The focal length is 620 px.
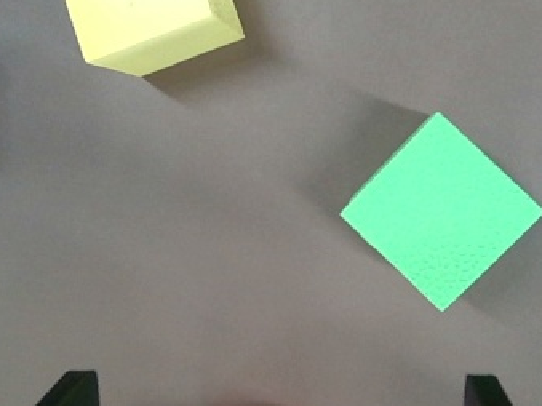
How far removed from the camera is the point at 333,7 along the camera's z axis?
0.314 m

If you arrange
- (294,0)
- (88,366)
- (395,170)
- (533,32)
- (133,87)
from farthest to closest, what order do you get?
1. (88,366)
2. (133,87)
3. (294,0)
4. (533,32)
5. (395,170)

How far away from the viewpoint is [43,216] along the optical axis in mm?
360

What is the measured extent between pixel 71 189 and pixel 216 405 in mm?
145

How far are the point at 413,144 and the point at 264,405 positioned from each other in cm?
17.5

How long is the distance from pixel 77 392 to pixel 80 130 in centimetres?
23.1

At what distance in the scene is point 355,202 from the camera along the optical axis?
260 mm

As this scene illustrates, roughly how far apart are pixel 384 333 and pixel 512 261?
0.076 m

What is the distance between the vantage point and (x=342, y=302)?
329mm

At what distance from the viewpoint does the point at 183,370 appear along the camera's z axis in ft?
1.156

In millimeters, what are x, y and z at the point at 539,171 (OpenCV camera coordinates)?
(135, -16, 301)

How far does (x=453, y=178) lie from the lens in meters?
0.250

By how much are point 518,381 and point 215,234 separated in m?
0.177

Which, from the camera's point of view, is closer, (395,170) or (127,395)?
(395,170)

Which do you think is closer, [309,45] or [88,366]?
[309,45]

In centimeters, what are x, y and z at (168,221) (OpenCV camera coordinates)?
(-5.5, 1.0, 34.5)

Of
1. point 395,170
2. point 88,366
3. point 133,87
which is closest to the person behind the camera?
point 395,170

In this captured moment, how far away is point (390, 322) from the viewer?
1.067 feet

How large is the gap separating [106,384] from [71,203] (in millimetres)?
104

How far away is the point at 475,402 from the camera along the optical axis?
0.138 m

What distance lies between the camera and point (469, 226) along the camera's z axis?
251 millimetres

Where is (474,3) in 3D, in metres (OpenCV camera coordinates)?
(0.102, -0.100, 0.299)

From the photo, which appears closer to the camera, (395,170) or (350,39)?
(395,170)
